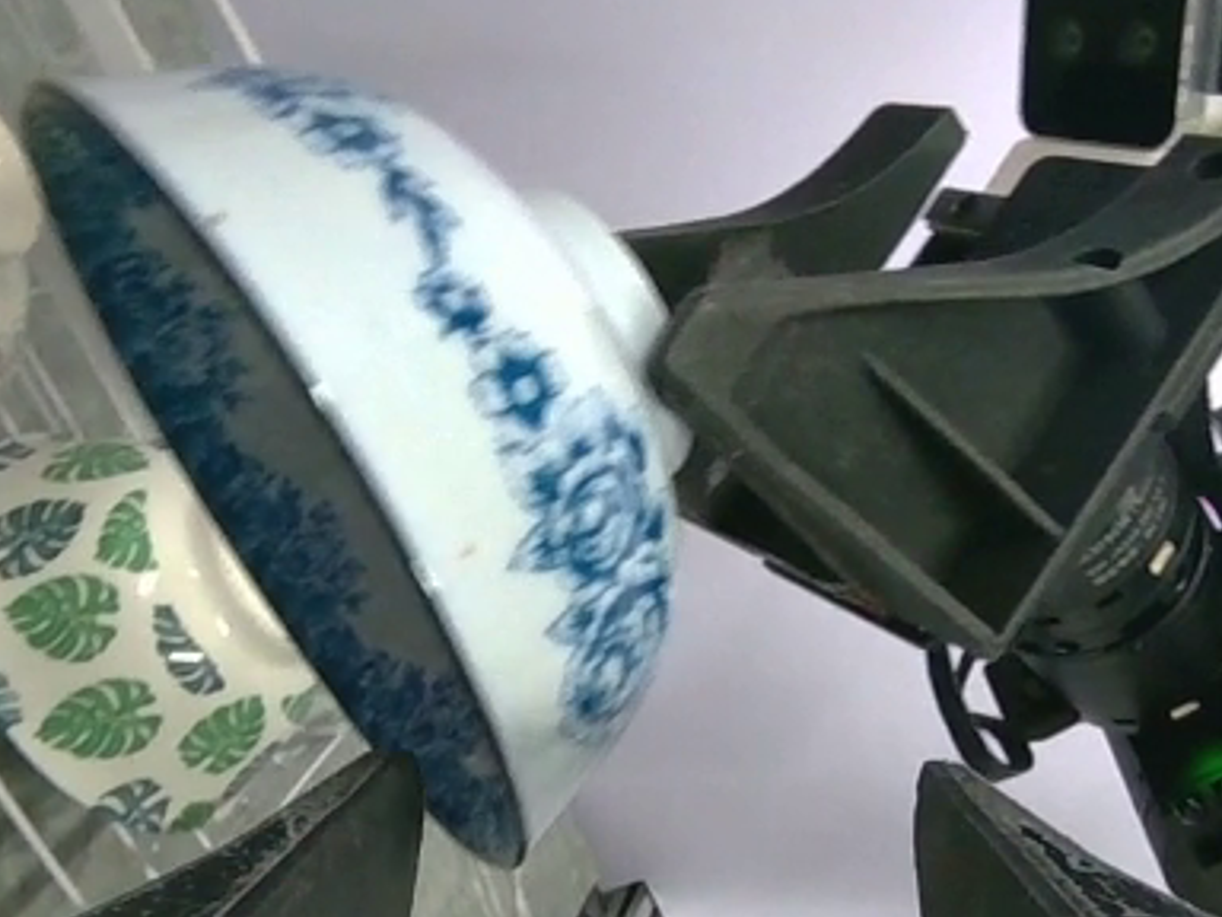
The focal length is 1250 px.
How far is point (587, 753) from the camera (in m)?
0.152
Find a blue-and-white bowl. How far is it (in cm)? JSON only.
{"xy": [380, 361], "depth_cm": 12.1}
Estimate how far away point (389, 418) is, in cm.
12.1
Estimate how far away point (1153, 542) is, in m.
0.261
